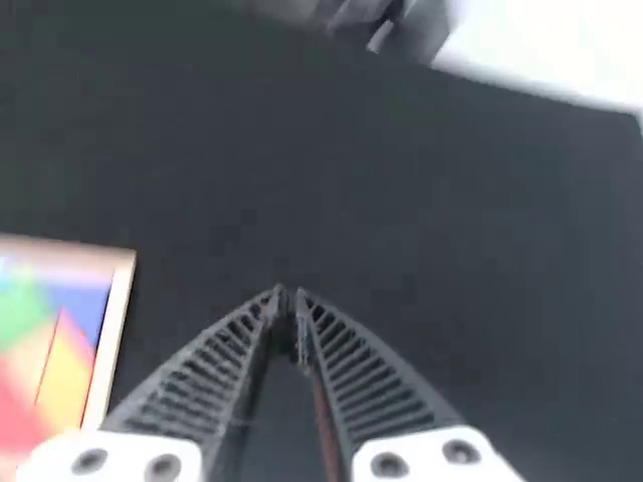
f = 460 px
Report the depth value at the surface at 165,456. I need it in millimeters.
The range from the camera to the surface at 165,456 is 73 mm.
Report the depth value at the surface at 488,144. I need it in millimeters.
The range from the camera to the surface at 488,144 is 465 mm.
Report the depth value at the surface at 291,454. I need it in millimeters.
The range from the camera to the surface at 291,454 is 284 mm.
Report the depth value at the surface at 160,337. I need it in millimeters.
The range from the camera to the surface at 160,337 is 298 mm.
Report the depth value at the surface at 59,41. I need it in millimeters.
The range from the camera to the surface at 59,41 is 394 mm.
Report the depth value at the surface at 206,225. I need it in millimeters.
The range from the camera to the surface at 206,225 is 345 mm.
